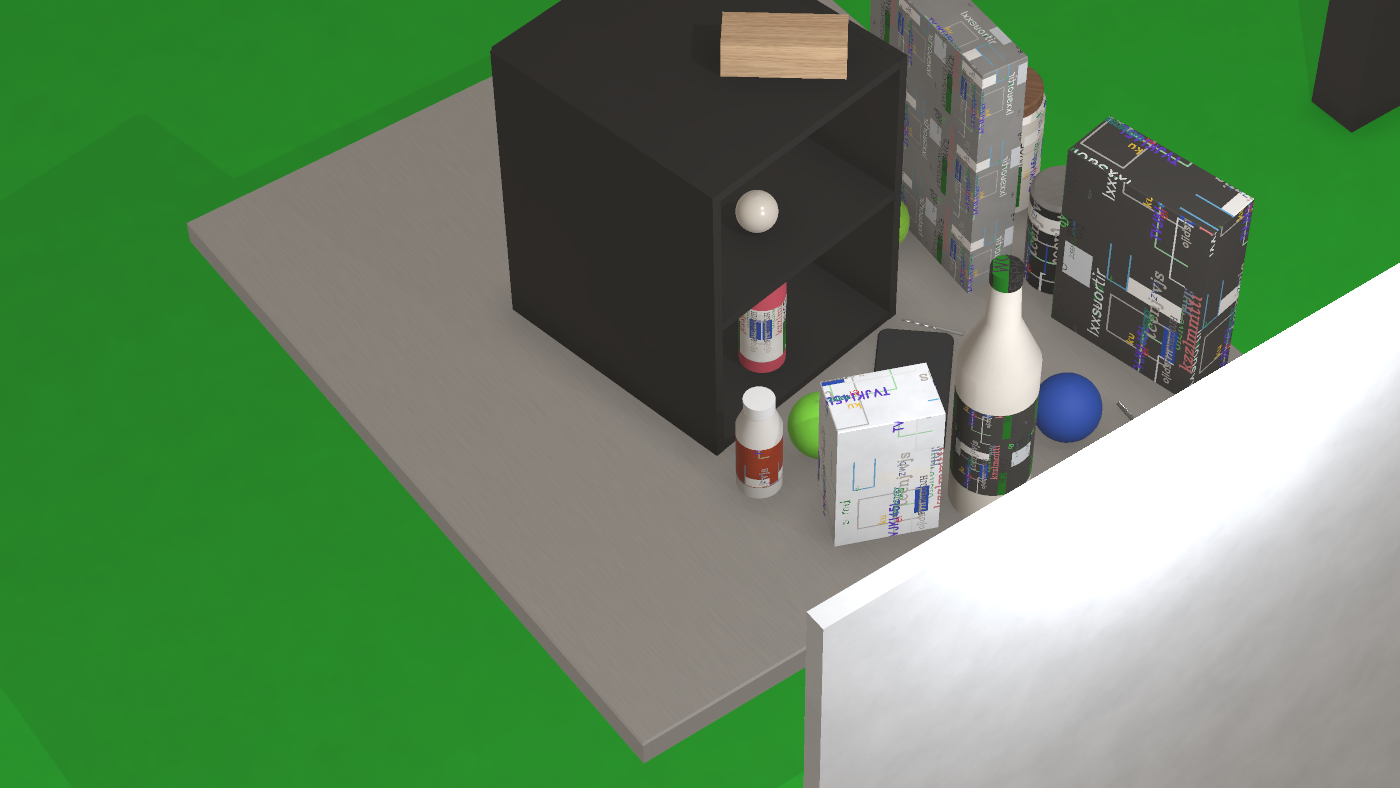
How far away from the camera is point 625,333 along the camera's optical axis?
2.91 m

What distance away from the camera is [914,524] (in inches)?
111.72

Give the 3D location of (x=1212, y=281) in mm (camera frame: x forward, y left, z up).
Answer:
(2838, -473, 104)

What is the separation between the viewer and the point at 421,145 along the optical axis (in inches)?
126.24

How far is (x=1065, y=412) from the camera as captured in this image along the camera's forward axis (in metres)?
2.87

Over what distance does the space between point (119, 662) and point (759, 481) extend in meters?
1.09

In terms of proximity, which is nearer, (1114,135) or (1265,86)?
(1114,135)

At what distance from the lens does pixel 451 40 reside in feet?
14.31

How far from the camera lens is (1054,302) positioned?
3.01 meters

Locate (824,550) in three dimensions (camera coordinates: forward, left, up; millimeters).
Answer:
(2833, -115, -144)

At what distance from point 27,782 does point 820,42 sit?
1393 millimetres

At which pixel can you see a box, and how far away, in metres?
(1149, 255), 2.862 metres

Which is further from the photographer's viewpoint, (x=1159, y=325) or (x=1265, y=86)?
(x=1265, y=86)

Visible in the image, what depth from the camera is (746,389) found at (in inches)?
116.36

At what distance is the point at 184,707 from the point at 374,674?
0.732 feet

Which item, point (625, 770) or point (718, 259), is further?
point (625, 770)

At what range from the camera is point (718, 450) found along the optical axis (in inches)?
114.51

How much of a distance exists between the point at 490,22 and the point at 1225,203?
1.80m
